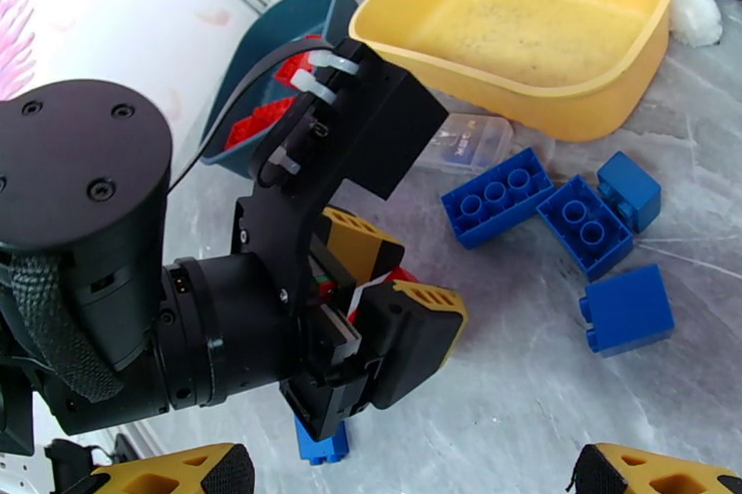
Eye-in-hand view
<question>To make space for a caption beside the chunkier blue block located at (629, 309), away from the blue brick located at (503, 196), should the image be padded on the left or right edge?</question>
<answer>right</answer>
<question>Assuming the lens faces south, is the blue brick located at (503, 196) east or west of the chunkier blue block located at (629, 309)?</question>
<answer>east</answer>
